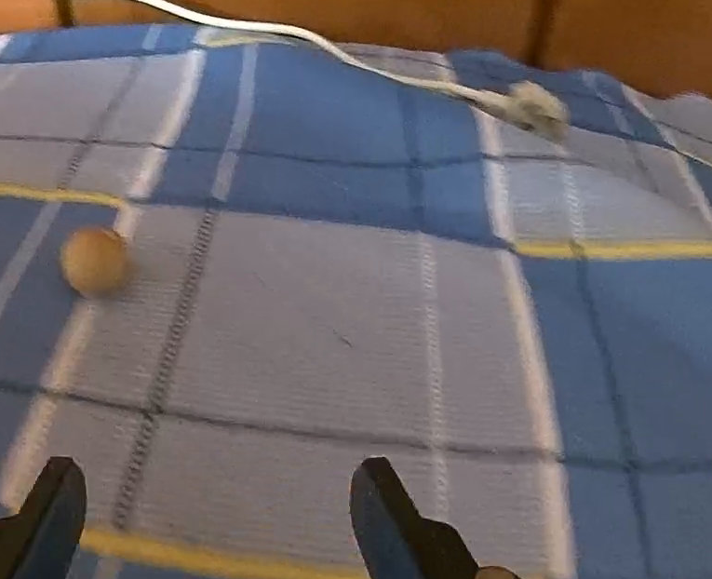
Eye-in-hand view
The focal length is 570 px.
Find the distance between point (498, 503) and the cloth @ (509, 335).
Answer:
0.072 m.
Which is at less depth: the cloth @ (509, 335) or point (233, 8)?
Answer:
The cloth @ (509, 335).
depth from camera for point (587, 134)
Answer:
0.352 m.
How much distance separates the camera from point (646, 347)?
Answer:
0.227 m.
Which is closer to where the photo was taken from, point (498, 503) or point (390, 532)?
Answer:
Point (390, 532).
Is the camera more than 0.15 m away from point (205, 376)?
Answer:
Yes.
